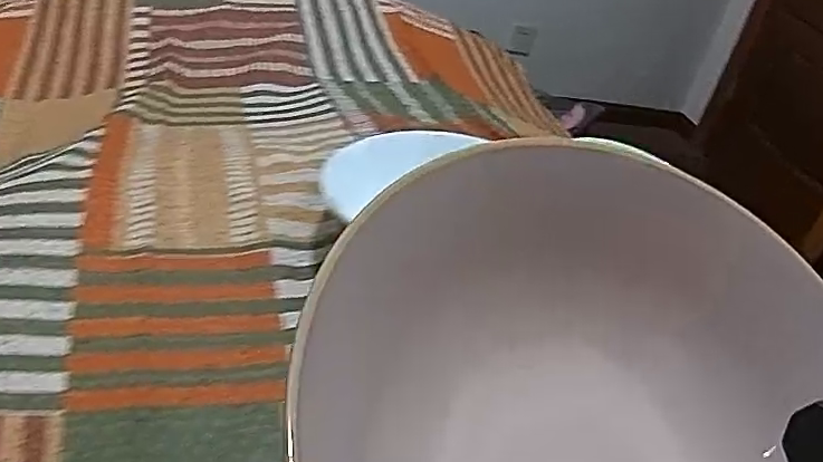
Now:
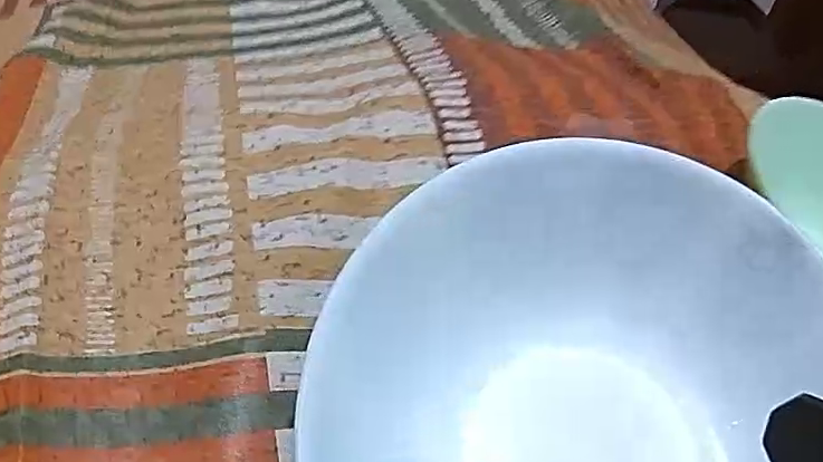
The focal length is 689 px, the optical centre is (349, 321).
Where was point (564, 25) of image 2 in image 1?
[459, 113]
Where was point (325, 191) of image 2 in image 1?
[304, 183]
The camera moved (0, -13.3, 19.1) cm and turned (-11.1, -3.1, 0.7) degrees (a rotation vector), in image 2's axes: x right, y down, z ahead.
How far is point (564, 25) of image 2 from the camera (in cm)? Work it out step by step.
In image 1: (459, 113)
Lens distortion: too large to triangulate
Estimated depth ≈ 36.2 cm
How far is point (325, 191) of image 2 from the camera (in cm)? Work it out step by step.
In image 1: (304, 183)
Lens distortion: small
Without the rotation = (304, 183) rotated by (11.1, 3.1, -0.7) degrees = (337, 37)
Disparity in y = 37 − 191 = -154 px
Pixels from centre = 37 − 321 = -284 px
Depth = (focal length × move down − pixels from centre × move ahead) ÷ disparity = (689 × (-13.3) − (-284) × 19.1) ÷ (-154) = (-9163.7 − (-5424.4)) ÷ (-154) = -3739.3 ÷ (-154) = 24.3 cm
